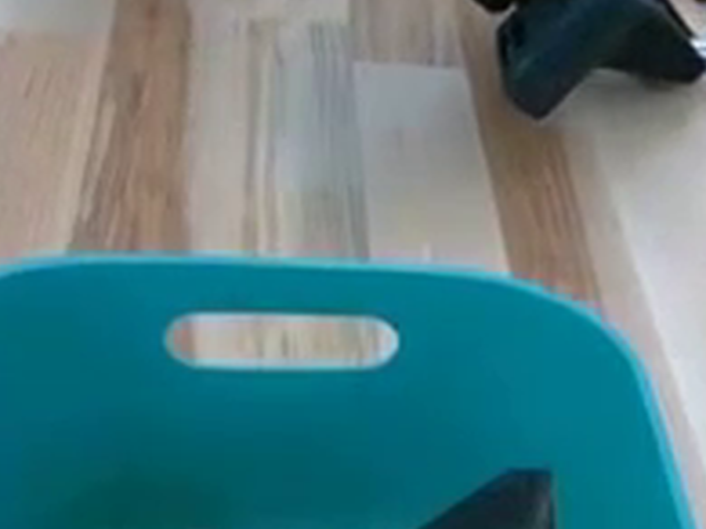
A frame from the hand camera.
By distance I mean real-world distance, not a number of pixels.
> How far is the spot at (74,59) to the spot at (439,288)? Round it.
10 inches
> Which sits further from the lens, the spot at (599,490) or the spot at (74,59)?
The spot at (74,59)
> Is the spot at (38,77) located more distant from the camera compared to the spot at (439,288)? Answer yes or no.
Yes
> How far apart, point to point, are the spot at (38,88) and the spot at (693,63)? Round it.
10 inches
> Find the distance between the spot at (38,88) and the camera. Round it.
18 inches
